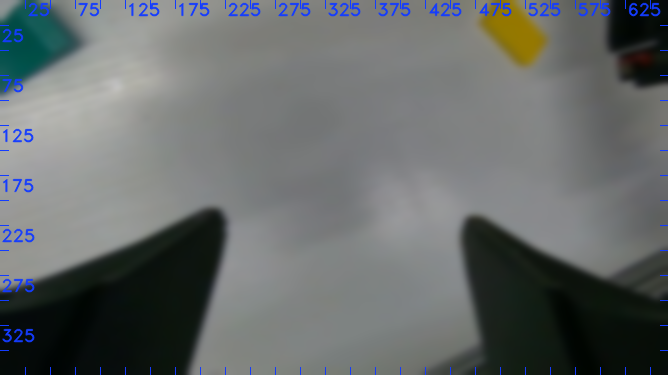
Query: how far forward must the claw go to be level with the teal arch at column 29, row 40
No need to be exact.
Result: 10 cm
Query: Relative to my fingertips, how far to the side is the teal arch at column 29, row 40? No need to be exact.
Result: 15 cm left
